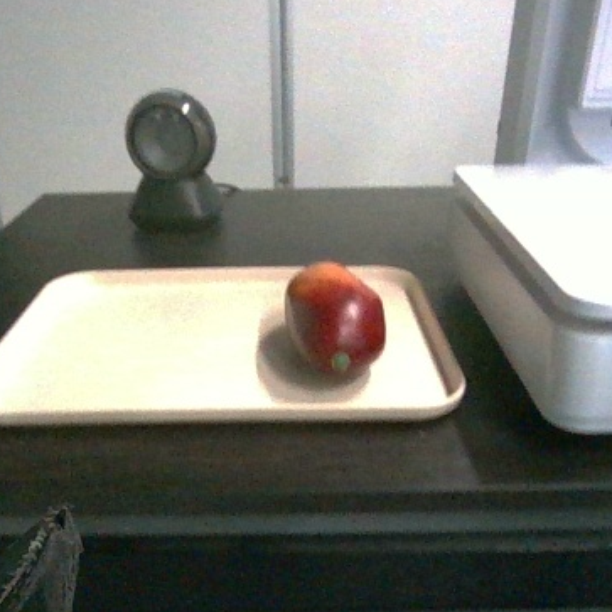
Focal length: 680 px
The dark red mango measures 62 mm across.
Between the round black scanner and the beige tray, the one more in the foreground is the beige tray.
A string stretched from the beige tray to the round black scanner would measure 300 mm.
